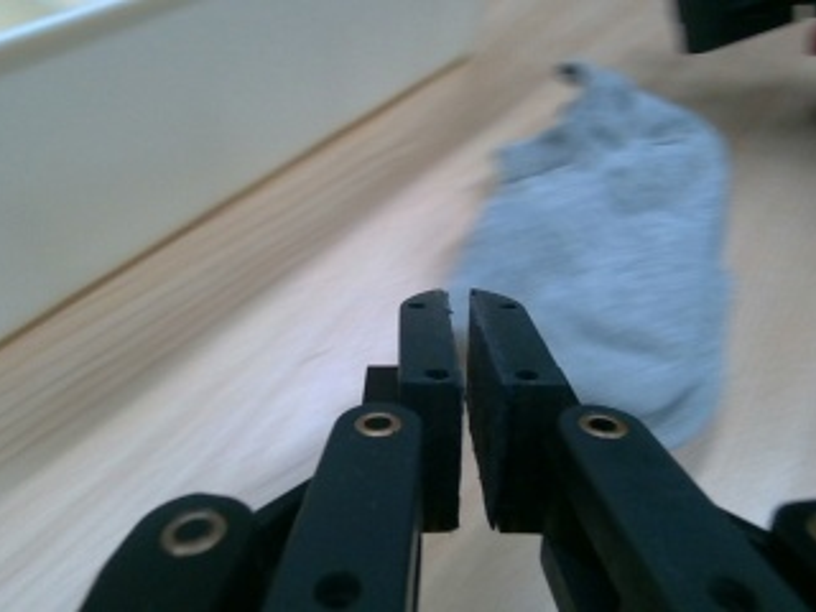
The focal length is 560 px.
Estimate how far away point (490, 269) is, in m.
0.175
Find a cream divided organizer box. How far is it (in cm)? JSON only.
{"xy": [70, 133], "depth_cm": 13.5}
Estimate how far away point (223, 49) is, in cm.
15.7
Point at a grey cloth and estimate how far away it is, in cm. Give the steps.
Pixel: (595, 238)
Edges: (500, 184), (726, 304)
Apparent span = sqrt((726 - 500)**2 + (304 - 184)**2) = 256 px
Real span ~ 8.5 cm
Depth = focal length * real span / apparent span = 560 * 8.5 / 256 = 18.6 cm
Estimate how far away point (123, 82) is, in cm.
13.9
